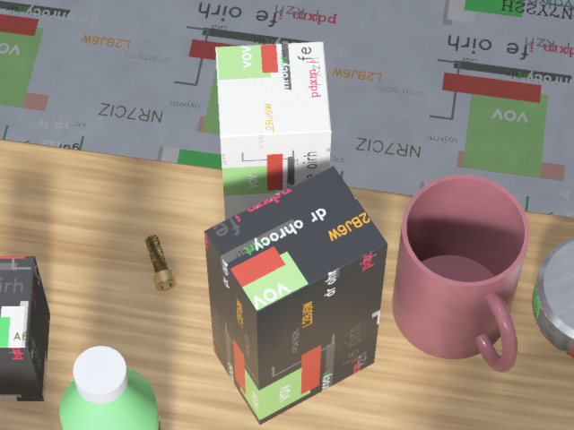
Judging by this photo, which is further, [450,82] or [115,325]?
[450,82]

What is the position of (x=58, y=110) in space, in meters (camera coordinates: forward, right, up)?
(2.155, -0.283, 0.129)

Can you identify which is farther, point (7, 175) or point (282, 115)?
point (7, 175)

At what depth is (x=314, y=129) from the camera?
104.9cm

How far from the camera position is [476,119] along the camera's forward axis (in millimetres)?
2150

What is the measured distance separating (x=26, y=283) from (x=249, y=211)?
169 millimetres

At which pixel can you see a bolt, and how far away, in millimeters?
(160, 265), 1213 millimeters

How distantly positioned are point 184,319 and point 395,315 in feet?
0.48

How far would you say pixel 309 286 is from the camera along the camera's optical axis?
1.03 metres

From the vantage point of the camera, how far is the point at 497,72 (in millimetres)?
2184

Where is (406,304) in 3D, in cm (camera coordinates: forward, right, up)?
(115.9, 8.0, -6.0)

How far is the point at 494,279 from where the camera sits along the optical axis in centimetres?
109.7

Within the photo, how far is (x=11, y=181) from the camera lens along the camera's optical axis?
1.26 metres

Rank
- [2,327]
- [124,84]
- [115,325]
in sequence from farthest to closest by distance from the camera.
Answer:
[124,84] > [115,325] > [2,327]

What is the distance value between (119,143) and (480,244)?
996mm

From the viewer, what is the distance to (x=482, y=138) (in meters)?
2.14

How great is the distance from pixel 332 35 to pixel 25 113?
399 millimetres

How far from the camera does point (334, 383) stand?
46.51 inches
